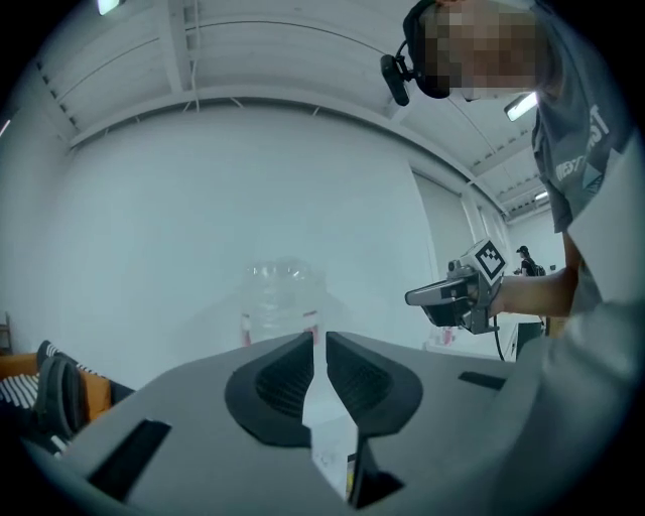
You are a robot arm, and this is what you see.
For this photo, is point <447, 249> or point <265, 229> closer to the camera?
(1) point <447, 249> (2) point <265, 229>
=> (2)
For this photo, is point <344, 206> or point <272, 204> closer to the camera?
(1) point <272, 204> (2) point <344, 206>
=> (1)
What's the z-distance of point <223, 347> from the camera?
(1) 53.7 cm (2) 94.4 cm
=> (1)
what is distance of point <182, 274> to the camera
(1) 118.4 cm (2) 54.6 cm
=> (2)
Between point <447, 249> and point <272, 204>, how far is it?
(1) 166.5 cm (2) 335.3 cm
=> (1)
